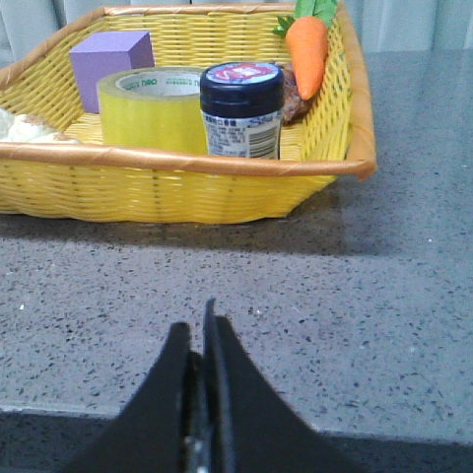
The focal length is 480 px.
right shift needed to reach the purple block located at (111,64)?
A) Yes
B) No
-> B
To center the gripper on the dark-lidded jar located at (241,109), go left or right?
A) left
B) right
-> B
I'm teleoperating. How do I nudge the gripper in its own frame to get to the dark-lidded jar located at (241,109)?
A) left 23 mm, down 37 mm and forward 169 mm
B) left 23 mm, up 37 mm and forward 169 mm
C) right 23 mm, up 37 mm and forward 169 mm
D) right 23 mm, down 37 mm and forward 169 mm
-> C
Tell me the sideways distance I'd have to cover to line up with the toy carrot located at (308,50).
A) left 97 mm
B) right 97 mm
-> B
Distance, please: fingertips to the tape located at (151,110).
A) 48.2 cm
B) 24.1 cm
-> B
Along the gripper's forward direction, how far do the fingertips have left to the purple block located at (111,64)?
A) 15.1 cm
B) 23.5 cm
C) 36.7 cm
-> C
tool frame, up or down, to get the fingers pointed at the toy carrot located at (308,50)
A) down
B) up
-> B
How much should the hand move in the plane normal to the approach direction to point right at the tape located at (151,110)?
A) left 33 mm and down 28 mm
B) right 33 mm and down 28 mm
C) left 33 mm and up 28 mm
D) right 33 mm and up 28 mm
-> C
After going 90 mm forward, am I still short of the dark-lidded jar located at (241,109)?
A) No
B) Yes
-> B
